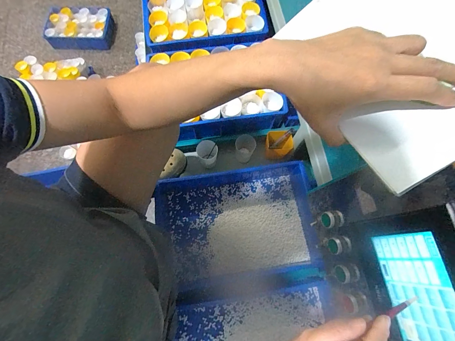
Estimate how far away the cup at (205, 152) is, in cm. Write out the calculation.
Endpoints: (207, 139), (207, 168)
True span: about 9.3 cm
Span in the image = 168 - 139 = 29 px
Focal length: about 240 px
Depth = focal length * true span / span in the image = 240 * 9.3 / 29 = 77.0 cm
